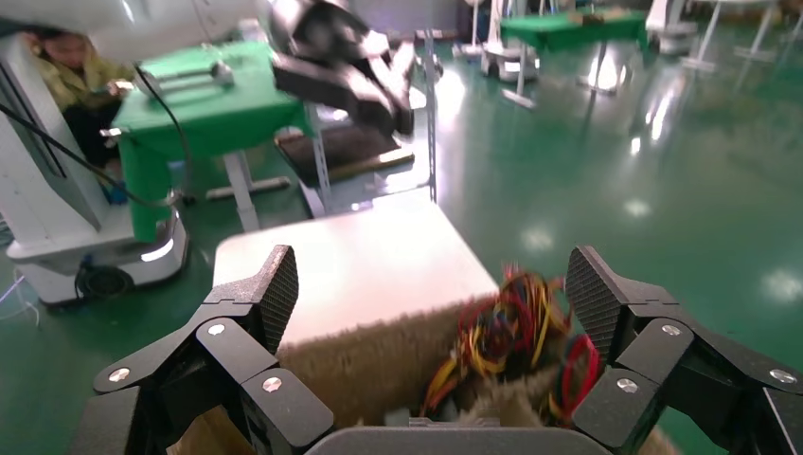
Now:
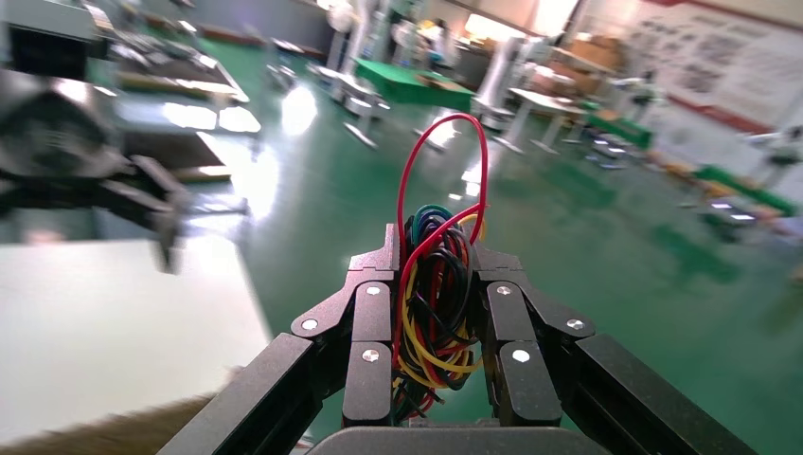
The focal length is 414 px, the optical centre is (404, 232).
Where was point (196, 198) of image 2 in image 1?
[389, 180]
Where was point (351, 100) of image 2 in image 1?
[503, 65]
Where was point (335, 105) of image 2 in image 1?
[485, 78]
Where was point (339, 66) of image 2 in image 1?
[482, 39]
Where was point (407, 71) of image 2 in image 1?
[559, 16]
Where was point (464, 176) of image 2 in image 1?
[645, 116]
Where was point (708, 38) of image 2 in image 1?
out of view
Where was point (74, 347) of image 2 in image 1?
[332, 296]
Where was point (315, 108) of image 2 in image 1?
[465, 86]
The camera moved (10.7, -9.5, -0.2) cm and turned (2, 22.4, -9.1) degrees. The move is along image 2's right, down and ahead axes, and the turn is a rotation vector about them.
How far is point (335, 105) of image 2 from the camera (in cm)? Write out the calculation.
Match in image 1: (485, 78)
Lens distortion: small
Corrected for the turn = (485, 78) rotated by (-2, -22.4, 9.1) degrees = (344, 97)
Parallax in x = 344 - 335 = 9 px, too small to triangulate
Estimated depth: about 465.6 cm
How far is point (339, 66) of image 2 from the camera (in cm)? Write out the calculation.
Match in image 1: (482, 39)
Lens distortion: small
Corrected for the turn = (482, 39) rotated by (-2, -22.4, 9.1) degrees = (347, 60)
Parallax in x = 347 - 339 = 8 px, too small to triangulate
Estimated depth: about 611.5 cm
